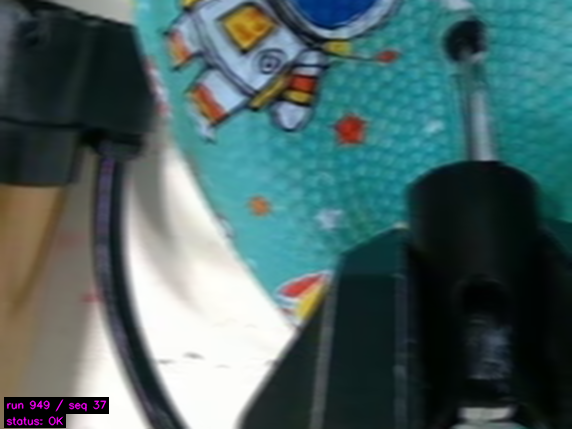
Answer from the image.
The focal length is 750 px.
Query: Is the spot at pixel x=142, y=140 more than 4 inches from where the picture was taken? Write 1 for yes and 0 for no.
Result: 1
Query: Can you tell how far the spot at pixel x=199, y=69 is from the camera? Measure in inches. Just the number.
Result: 4.2
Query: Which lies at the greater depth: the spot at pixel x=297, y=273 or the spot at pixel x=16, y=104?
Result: spot at pixel x=16, y=104
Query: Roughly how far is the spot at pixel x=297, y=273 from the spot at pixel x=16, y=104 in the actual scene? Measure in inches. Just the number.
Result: 3.3
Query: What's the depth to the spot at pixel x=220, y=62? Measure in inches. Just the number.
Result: 4.2
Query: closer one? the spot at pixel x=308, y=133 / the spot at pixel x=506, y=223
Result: spot at pixel x=506, y=223
